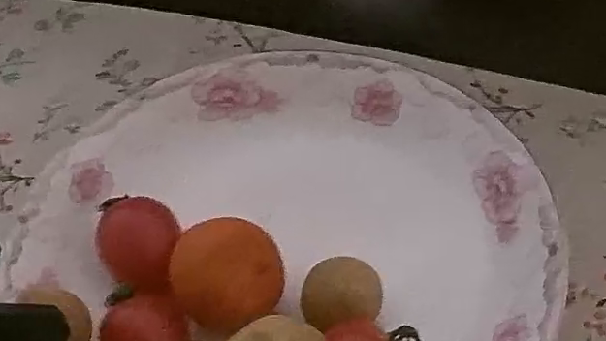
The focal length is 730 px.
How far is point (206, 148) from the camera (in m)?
0.28
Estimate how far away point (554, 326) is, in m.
0.19
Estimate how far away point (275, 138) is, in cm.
28.6
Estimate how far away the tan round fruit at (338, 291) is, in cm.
22.3
